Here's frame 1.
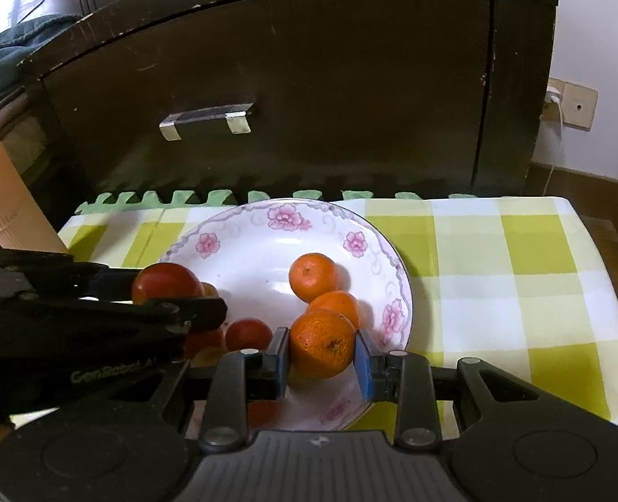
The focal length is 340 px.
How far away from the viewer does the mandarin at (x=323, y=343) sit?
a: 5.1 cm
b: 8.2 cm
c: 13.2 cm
c
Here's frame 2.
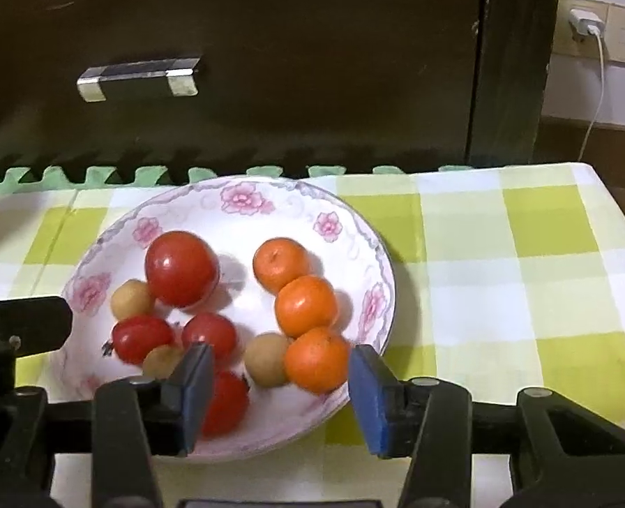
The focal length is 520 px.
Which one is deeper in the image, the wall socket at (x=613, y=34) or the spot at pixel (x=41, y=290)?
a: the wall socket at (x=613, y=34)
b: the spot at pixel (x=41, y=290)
a
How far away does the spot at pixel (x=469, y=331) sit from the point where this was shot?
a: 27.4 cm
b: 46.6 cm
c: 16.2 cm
a
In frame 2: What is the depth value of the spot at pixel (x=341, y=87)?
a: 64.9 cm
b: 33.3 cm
b
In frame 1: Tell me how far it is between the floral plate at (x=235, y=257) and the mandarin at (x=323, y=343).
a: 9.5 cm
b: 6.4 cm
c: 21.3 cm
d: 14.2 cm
d
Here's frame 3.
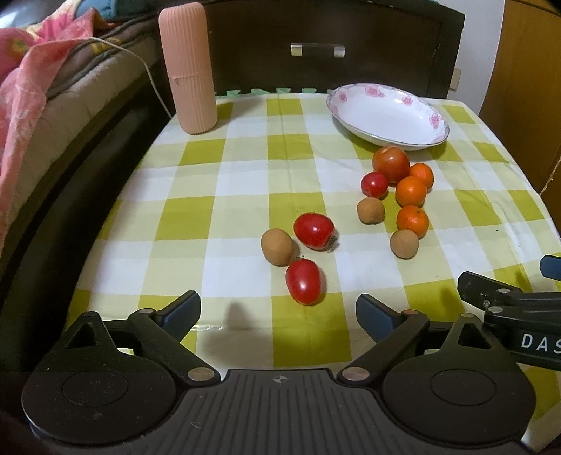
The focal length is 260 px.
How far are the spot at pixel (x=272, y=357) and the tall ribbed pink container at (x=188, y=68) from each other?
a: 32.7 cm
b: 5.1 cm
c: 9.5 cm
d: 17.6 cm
a
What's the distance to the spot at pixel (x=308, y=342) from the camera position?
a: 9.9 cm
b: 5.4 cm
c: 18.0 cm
c
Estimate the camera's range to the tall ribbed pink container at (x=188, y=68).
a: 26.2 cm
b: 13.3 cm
a
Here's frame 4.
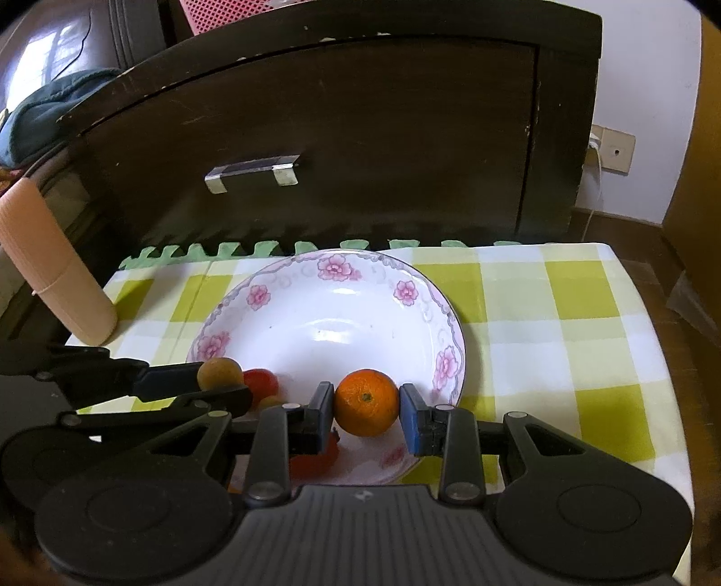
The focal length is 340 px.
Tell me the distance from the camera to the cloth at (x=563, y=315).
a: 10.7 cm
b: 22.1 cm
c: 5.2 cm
b
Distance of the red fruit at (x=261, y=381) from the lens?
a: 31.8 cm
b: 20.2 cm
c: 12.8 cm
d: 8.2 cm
b
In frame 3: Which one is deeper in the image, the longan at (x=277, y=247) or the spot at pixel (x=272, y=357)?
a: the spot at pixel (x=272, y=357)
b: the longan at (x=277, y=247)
b
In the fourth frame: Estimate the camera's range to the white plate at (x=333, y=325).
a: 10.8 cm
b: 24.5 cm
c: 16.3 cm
b
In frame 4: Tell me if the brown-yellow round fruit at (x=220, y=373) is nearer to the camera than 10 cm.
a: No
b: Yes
a
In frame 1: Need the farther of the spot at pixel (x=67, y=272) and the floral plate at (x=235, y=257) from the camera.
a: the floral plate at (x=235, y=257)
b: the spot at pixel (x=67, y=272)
a
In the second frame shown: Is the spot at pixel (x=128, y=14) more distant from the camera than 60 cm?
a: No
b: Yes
a
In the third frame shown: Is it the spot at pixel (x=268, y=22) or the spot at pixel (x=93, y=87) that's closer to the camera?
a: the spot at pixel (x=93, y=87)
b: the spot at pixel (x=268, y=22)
a
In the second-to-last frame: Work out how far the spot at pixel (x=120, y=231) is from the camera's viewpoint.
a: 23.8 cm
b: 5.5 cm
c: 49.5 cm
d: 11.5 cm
a
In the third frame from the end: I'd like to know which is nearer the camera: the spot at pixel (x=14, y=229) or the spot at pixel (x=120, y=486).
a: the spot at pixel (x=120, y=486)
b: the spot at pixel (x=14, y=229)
a
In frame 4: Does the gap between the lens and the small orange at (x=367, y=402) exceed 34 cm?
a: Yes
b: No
b
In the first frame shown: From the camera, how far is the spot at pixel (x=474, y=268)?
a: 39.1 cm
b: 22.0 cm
b
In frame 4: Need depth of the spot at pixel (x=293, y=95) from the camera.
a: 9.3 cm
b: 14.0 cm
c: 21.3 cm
c
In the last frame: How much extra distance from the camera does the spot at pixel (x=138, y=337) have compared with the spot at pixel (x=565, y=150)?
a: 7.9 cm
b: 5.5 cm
a
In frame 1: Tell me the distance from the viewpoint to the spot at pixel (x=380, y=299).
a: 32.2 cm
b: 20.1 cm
b
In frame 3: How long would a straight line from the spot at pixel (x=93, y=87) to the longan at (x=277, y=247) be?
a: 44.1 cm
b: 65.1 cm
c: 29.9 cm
c
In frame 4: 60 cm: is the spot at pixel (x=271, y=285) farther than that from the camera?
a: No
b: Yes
a
